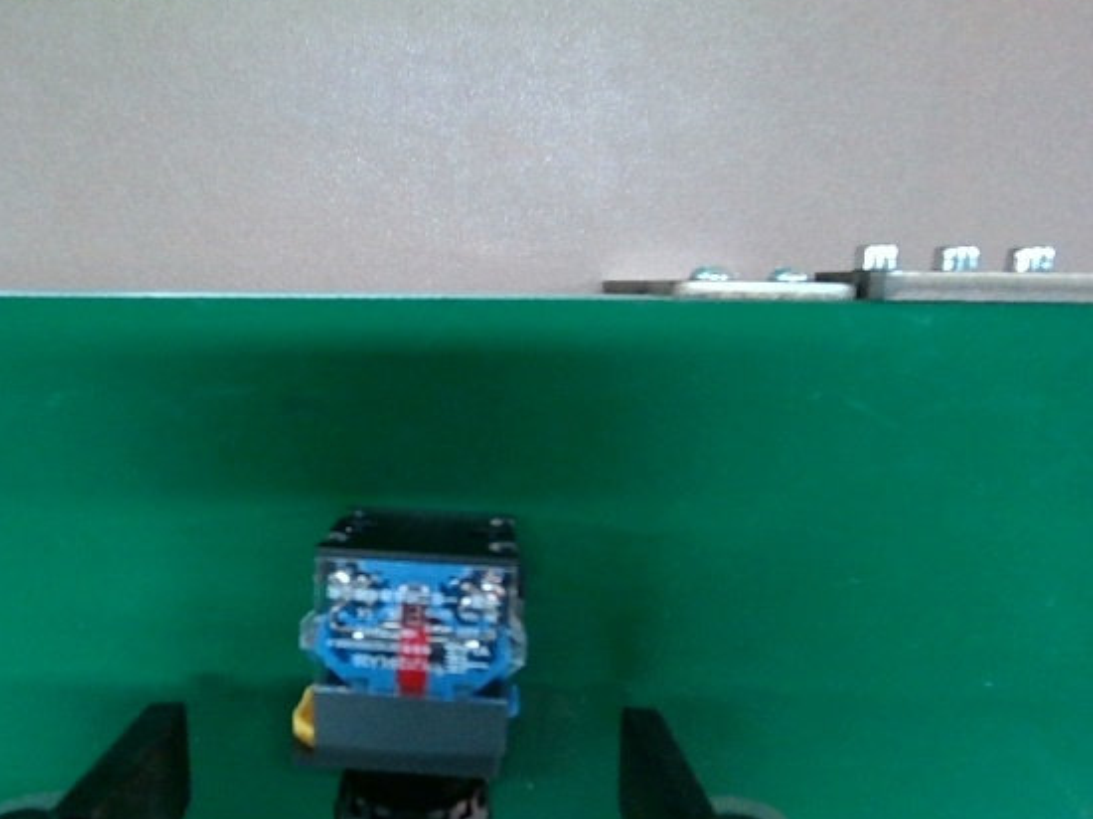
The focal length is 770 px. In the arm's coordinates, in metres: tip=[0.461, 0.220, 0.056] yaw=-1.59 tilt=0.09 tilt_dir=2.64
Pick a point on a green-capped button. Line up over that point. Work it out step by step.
Green-capped button: pixel (414, 710)
Going straight down, the gripper lands at: (411, 730)
Gap right in the image ≈ 0.004 m
Gap up in the image ≈ 0.026 m
Image right, in the arm's axes = (cos(yaw), sin(yaw)) = (cos(-1.59), sin(-1.59)) = (-0.019, -1.000)
Image up, in the arm's axes = (-sin(yaw), cos(yaw)) = (1.000, -0.019)
Move = gap right × image right + gap up × image up = 0.004 × (-0.019, -1.000) + 0.026 × (1.000, -0.019) = (0.026, -0.004) m
Target = tip + move = (0.461, 0.220) + (0.026, -0.004) = (0.487, 0.216) m
Length of the move = √(0.026² + (-0.004)²) = 0.026 m
Already lined up (within 0.02 m)? 0.026 ≥ 0.02, so no
